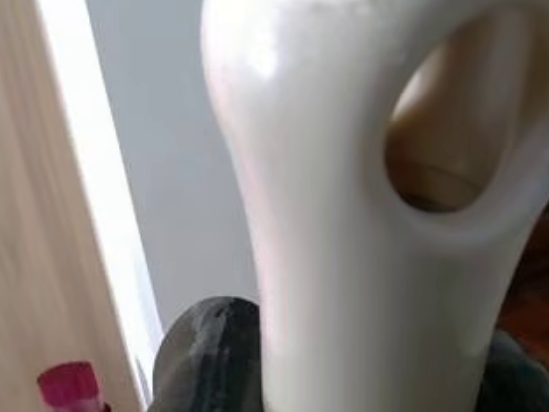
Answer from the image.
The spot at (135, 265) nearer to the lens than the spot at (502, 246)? No
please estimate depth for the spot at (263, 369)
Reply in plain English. 6.6 centimetres or so.
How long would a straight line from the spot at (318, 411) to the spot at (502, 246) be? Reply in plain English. I get 2.2 centimetres.
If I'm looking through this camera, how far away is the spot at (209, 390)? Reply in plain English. Close to 6.4 centimetres.
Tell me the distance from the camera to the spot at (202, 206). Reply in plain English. Somewhere near 79.6 centimetres.
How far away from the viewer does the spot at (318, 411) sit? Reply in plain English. Roughly 6.2 centimetres from the viewpoint.
